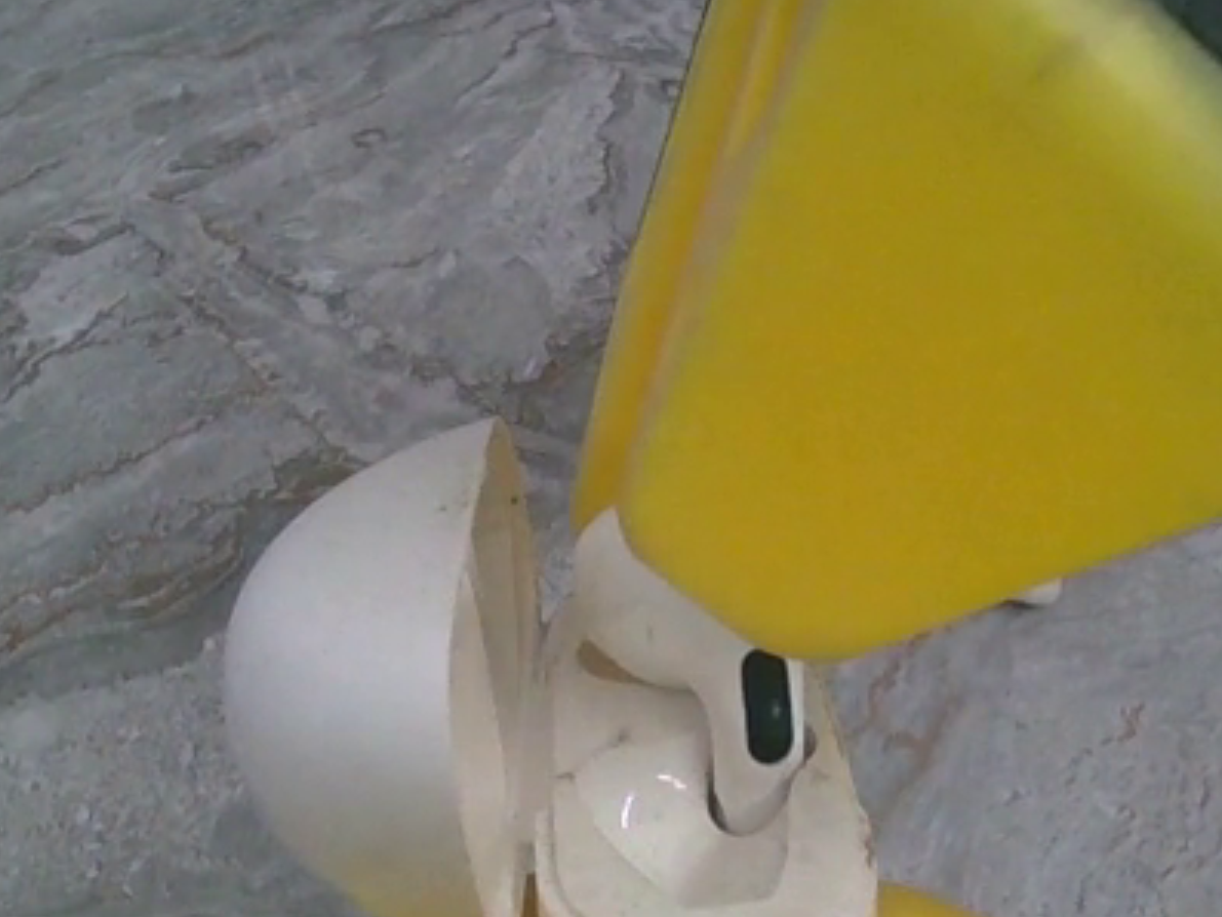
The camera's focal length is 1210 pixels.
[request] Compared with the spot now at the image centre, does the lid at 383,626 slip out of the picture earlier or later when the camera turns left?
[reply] later
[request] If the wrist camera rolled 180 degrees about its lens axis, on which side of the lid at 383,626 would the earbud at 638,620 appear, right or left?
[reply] left
